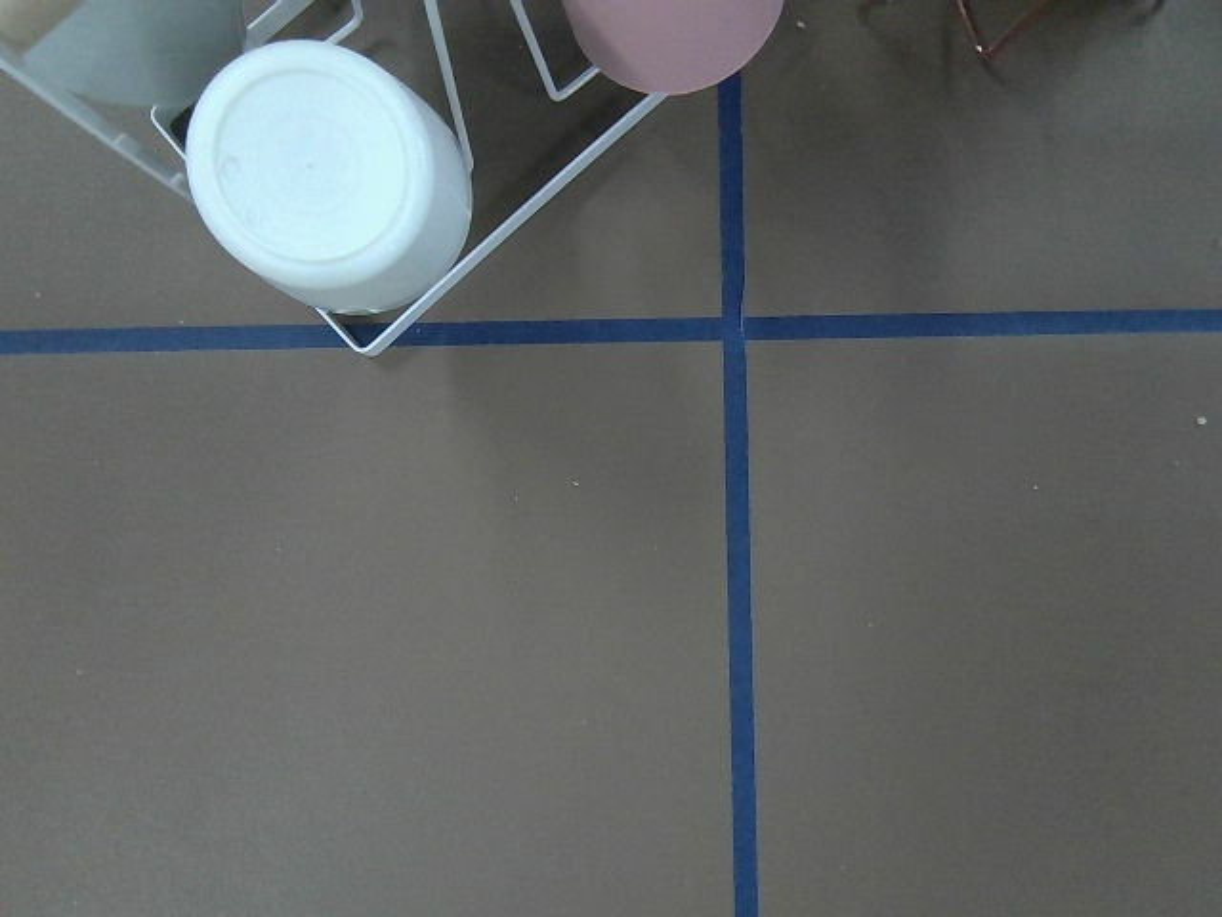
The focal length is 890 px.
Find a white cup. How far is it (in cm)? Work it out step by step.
Location: (329, 176)
Endpoints: (258, 274), (399, 81)
Size in the image = √((399 - 258)² + (274 - 81)²) = 239 px
Actual size ≈ 5.6 cm
Depth = focal length · actual size / size in the image = 890 · 5.6 / 239 = 20.9 cm
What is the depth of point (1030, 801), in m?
0.371
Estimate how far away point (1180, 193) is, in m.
0.370
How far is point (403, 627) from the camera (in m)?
0.366
